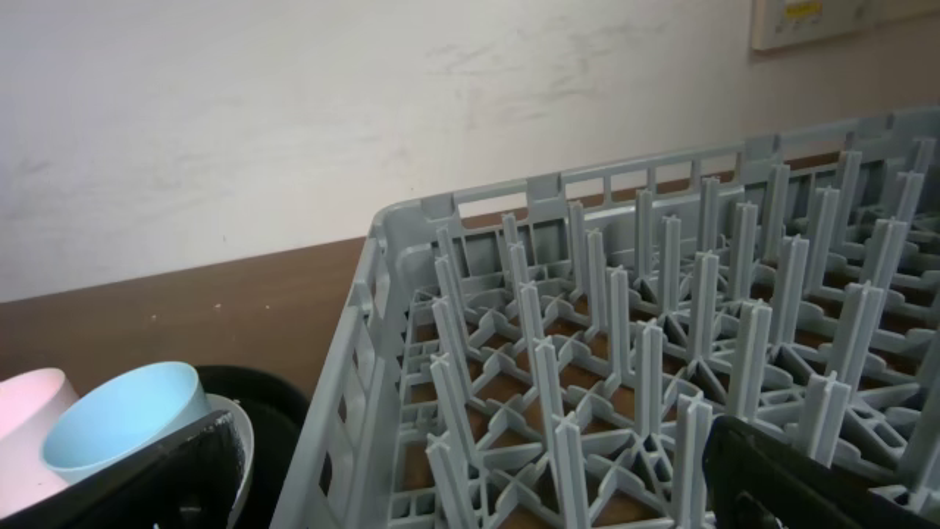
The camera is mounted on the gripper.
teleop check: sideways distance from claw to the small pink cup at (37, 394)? 27.3 cm to the left.
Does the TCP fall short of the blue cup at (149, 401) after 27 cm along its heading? No.
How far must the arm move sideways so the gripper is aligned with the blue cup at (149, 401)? 19.3 cm to the left.
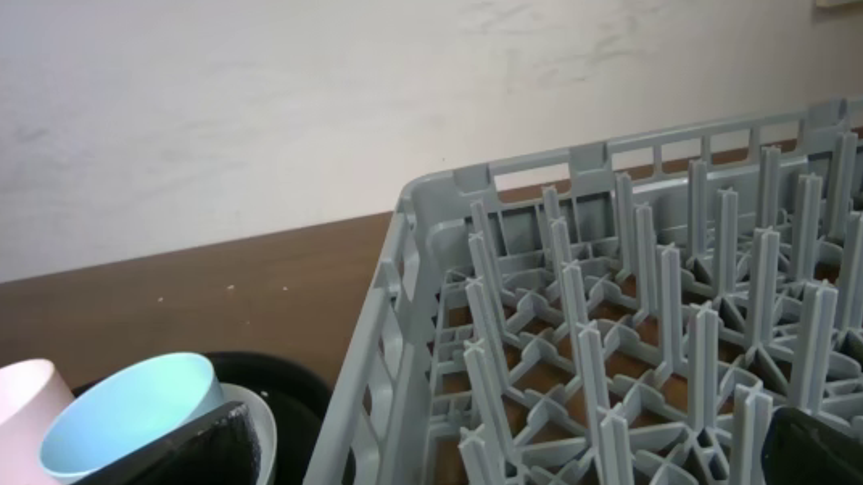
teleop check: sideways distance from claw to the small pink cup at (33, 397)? 24.5 cm to the left.
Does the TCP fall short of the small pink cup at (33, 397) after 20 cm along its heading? No.
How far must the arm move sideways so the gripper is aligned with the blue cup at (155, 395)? 19.3 cm to the left.
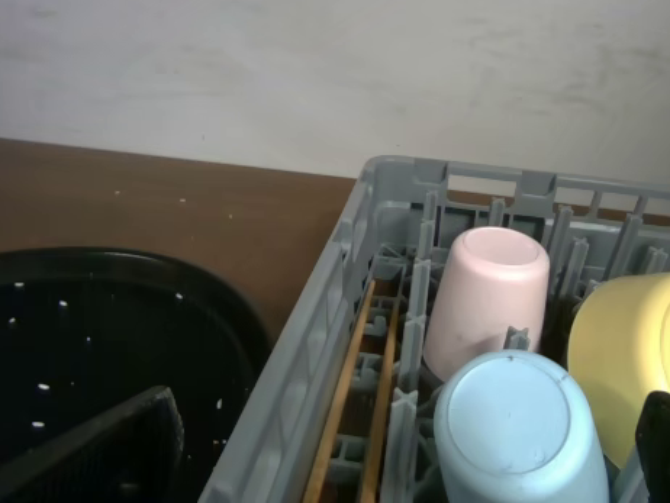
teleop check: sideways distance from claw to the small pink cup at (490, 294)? 4.8 cm to the right.
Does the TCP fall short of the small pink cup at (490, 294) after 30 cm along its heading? No.
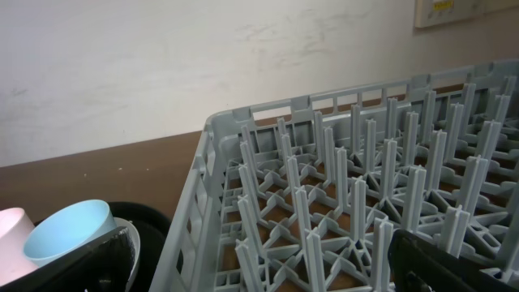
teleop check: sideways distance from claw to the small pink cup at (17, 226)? 24.5 cm to the left.
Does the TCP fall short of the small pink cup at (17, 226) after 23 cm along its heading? No.
